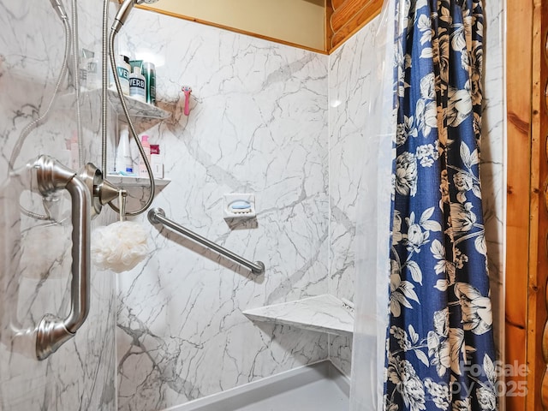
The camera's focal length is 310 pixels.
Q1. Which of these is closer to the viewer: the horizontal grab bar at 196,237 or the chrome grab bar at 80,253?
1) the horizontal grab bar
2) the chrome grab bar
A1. 2

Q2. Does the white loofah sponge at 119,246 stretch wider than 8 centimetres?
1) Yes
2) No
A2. 1

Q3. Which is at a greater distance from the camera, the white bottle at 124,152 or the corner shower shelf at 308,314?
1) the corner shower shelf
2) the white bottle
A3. 1

